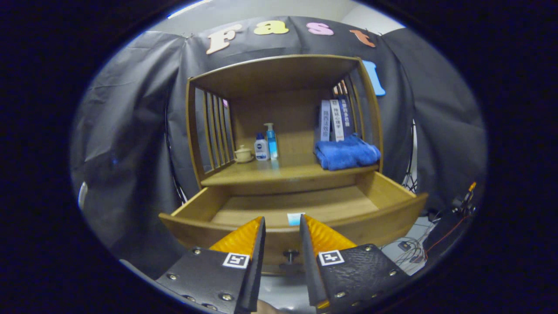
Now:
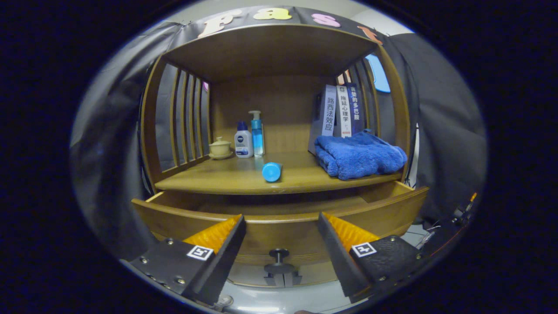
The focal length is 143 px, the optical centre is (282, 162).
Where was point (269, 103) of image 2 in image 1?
[279, 115]
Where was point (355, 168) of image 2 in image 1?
[338, 162]
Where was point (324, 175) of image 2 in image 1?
[320, 169]
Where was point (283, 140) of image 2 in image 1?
[293, 145]
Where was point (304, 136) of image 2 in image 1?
[309, 140]
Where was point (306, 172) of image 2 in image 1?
[309, 168]
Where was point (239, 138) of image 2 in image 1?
[258, 145]
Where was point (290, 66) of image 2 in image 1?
[293, 84]
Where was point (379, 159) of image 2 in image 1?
[355, 156]
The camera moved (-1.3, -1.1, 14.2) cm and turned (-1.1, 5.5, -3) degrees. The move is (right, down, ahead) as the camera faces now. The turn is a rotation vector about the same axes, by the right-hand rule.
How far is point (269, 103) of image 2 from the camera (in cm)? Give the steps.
Match in image 1: (279, 115)
Lens distortion: too large to triangulate
Depth by eye ≈ 52.3 cm
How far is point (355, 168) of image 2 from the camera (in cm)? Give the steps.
Match in image 1: (338, 162)
Lens distortion: too large to triangulate
Depth by eye ≈ 22.1 cm
